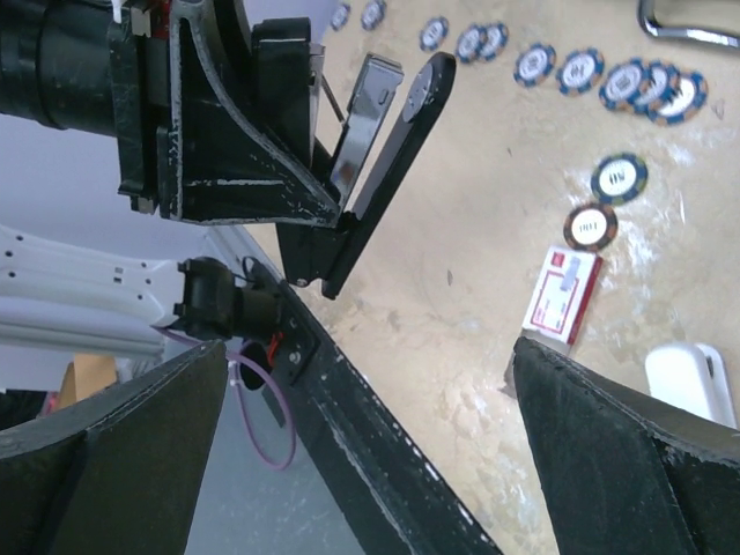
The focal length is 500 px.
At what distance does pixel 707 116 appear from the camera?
0.338 metres

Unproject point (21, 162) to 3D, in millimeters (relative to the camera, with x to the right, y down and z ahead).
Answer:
(-474, -156, 679)

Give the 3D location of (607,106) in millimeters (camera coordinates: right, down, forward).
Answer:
(184, -132, 389)

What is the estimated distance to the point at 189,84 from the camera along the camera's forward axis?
0.202 m

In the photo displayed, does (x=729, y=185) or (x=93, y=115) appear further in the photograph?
(x=729, y=185)

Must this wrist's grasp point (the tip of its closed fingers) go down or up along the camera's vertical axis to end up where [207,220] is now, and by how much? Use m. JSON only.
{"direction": "up", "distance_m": 0.057}

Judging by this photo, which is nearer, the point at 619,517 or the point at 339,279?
the point at 619,517

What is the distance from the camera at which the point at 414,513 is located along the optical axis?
43.9cm

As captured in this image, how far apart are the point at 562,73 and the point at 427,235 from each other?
0.611 ft

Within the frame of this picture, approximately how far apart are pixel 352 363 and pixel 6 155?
54.6 cm

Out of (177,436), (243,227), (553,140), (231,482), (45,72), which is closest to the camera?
(177,436)

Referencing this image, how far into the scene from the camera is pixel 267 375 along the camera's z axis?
24.51 inches

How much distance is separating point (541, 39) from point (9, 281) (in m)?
0.519

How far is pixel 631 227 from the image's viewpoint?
14.11 inches

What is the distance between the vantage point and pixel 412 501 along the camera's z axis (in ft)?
1.455

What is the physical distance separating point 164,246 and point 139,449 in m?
0.819

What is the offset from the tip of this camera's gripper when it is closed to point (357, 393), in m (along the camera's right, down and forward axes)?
(-0.011, 0.093, 0.376)

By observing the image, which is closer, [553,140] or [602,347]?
[602,347]

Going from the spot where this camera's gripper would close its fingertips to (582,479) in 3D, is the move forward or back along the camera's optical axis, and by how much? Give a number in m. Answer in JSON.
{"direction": "back", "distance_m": 0.048}

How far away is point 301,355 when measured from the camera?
596 millimetres

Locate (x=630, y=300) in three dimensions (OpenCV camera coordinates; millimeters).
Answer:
(182, 16, 349)

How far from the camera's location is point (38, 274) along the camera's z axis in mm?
452

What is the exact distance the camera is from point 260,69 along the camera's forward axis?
218mm

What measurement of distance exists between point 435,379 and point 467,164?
0.677 feet

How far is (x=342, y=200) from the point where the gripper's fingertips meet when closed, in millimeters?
134

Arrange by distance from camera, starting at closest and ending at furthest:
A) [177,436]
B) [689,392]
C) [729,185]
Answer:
[177,436], [689,392], [729,185]

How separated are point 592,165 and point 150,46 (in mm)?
325
